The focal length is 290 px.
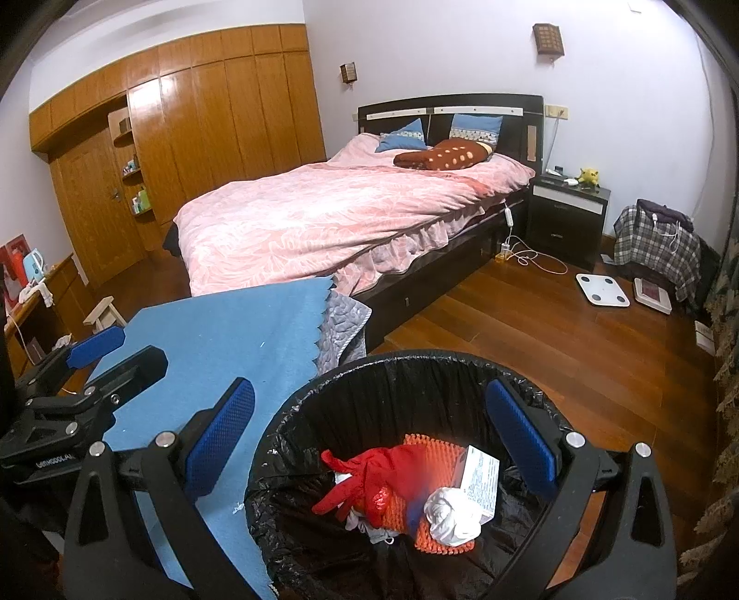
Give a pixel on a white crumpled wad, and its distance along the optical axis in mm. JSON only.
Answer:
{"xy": [451, 513], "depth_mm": 214}

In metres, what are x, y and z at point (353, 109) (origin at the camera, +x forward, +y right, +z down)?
(2.569, -0.194, -2.115)

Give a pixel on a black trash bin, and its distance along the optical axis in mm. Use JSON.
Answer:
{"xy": [402, 369], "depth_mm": 361}

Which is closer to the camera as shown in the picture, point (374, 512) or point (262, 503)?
point (262, 503)

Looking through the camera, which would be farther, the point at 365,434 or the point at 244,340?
the point at 244,340

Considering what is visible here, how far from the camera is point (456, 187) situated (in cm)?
113.3

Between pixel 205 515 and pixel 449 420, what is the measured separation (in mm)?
340

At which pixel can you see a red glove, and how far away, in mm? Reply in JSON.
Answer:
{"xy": [365, 480], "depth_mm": 316}

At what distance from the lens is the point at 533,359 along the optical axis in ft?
3.022

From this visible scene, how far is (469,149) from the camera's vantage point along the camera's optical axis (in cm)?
145.0

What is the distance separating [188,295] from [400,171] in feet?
5.376

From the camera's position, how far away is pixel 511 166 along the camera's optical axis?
1.463 meters

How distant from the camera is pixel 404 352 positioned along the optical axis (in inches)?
14.53

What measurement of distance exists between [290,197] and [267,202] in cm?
11.7

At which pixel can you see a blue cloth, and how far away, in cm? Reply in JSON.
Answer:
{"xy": [222, 342], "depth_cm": 45.8}

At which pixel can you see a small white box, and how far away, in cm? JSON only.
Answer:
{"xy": [481, 480], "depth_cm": 26.8}

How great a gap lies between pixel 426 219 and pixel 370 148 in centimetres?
149.7

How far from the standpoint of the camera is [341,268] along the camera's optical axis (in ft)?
2.878

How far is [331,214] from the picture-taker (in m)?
0.902

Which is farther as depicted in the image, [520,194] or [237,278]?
[520,194]

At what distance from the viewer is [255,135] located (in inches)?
104.14

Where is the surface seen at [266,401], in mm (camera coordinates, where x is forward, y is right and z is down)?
(345, -140, 131)
